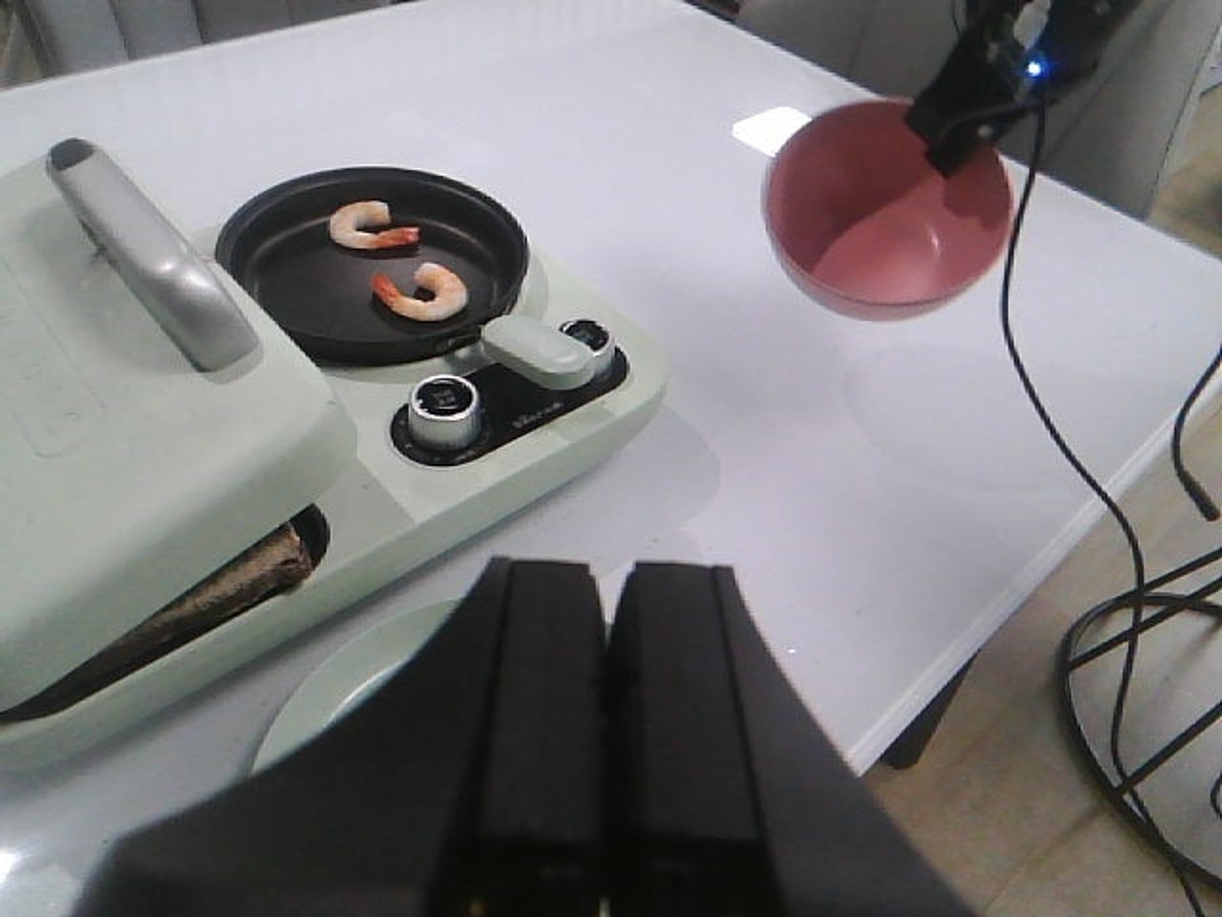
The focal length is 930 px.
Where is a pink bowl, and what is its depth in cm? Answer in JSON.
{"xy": [881, 237], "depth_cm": 54.6}
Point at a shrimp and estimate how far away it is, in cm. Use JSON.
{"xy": [350, 220], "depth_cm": 56.1}
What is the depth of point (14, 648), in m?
0.299
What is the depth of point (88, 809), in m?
0.363
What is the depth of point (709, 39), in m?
0.989
